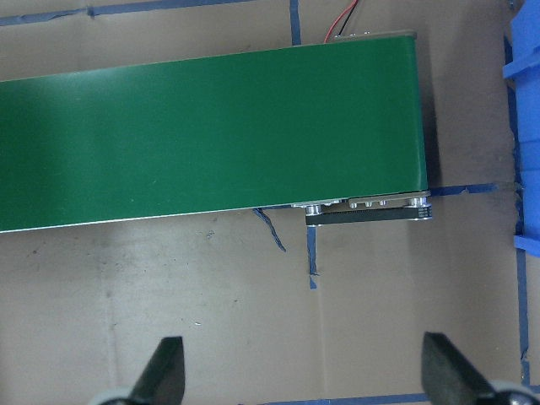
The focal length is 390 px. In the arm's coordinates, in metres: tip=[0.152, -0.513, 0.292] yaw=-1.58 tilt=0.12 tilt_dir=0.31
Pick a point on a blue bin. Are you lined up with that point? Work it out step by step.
Blue bin: at (524, 69)
Spot straight below the gripper: (293, 257)
Offset right in the image ≈ 0.237 m
Offset up in the image ≈ 0.193 m
Image right, in the arm's axes = (cos(yaw), sin(yaw)) = (cos(-1.58), sin(-1.58)) = (-0.009, -1.000)
Image up, in the arm's axes = (-sin(yaw), cos(yaw)) = (1.000, -0.009)
Move = offset right * image right + offset up * image up = 0.237 * (-0.009, -1.000) + 0.193 * (1.000, -0.009) = (0.191, -0.239) m
Goal = tip + move = (0.152, -0.513) + (0.191, -0.239) = (0.343, -0.752) m
Distance to move = sqrt(0.191^2 + (-0.239)^2) = 0.306 m
Lined up (within 0.02 m)? 0.306 >= 0.02, so no
